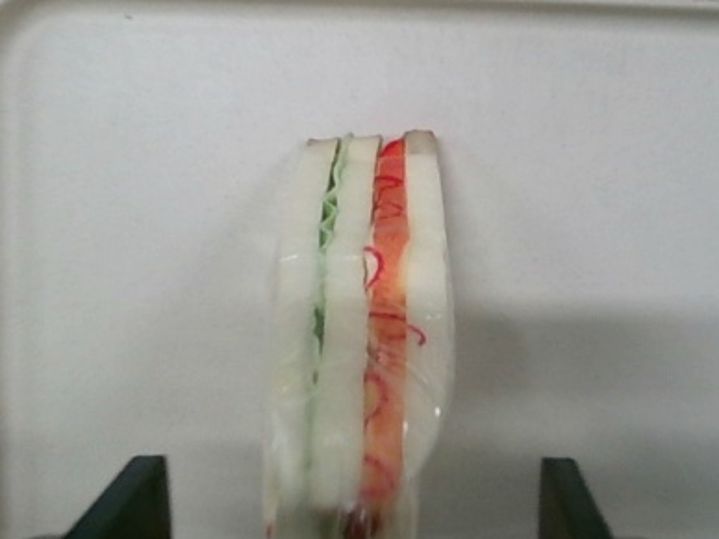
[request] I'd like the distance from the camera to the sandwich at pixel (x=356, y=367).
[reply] 0.179 m
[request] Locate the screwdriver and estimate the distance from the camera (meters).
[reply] I'd need a view that shows the screwdriver, and this one doesn't.
